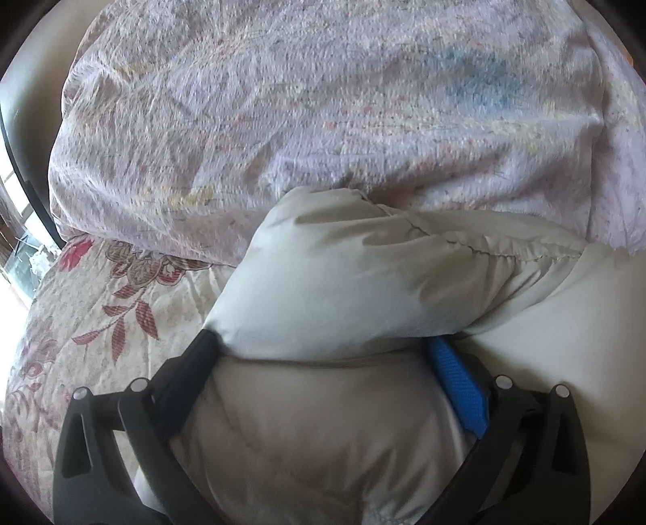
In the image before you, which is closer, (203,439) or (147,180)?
(203,439)

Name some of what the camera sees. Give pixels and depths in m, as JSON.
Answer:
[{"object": "lilac quilt", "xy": [282, 101], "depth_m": 0.119}, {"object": "pale beige-grey padded jacket", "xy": [343, 283], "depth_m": 0.087}]

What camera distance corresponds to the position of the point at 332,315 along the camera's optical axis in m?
0.088

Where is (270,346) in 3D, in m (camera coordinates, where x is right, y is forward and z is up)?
(-0.020, 0.094, -0.034)

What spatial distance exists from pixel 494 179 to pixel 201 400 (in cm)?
17.0

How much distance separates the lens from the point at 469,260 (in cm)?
9.4

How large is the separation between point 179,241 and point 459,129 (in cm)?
19.0

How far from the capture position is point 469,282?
0.091 m

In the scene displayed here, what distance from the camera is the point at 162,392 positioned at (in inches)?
2.43

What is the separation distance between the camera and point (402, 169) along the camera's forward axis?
11.0cm

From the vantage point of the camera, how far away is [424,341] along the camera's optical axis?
0.108m

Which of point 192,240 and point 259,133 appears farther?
point 192,240

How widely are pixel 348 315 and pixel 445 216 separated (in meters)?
0.070

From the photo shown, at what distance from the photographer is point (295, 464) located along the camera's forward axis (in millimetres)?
65

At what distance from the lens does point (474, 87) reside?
92 millimetres

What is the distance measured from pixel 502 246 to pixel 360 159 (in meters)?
0.083

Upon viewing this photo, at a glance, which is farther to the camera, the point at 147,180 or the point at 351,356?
the point at 147,180

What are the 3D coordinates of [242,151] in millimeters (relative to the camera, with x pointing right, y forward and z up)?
(-45, 128, 64)
